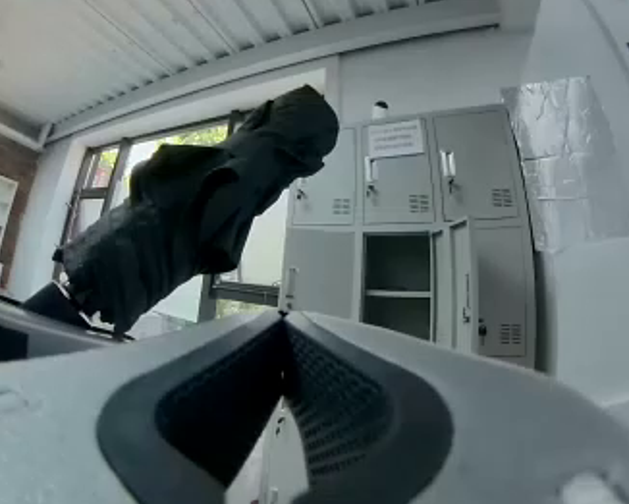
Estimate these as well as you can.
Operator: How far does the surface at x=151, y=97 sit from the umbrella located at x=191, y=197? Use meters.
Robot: 2.8
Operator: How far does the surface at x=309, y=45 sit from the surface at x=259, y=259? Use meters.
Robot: 1.6
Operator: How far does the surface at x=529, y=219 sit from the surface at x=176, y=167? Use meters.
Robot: 1.1
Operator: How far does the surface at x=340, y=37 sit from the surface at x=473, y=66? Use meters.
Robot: 0.9
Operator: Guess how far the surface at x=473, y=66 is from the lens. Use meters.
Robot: 1.4
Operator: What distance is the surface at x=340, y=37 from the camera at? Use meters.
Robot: 1.6
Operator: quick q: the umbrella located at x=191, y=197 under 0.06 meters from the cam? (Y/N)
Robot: N
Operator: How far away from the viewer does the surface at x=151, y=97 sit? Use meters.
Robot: 2.2
